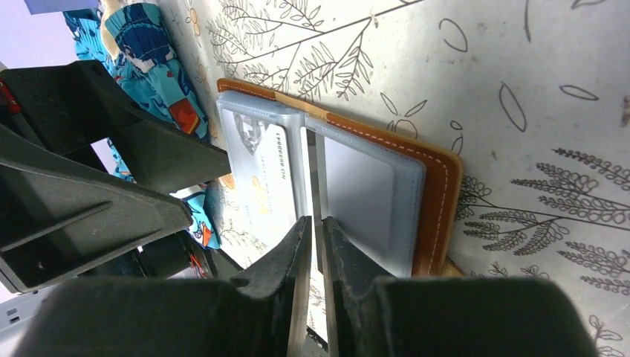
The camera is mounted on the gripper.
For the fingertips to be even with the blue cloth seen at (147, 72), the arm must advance thirteen centimetres.
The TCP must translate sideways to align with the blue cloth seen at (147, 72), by thirteen centimetres to the left.
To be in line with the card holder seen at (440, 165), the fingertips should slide four centimetres to the right.
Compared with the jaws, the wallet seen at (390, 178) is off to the right.
